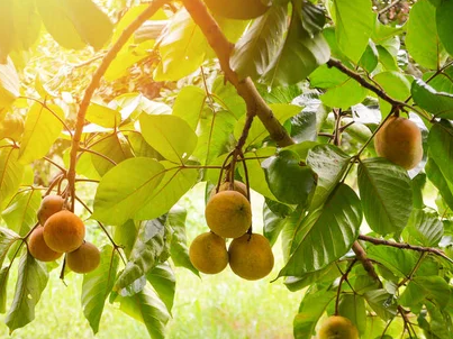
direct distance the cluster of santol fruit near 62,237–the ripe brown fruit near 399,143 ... 48.3 cm
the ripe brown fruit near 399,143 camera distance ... 100.8 cm
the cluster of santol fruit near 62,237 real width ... 11.9 cm
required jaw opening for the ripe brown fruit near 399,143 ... 6.5 cm
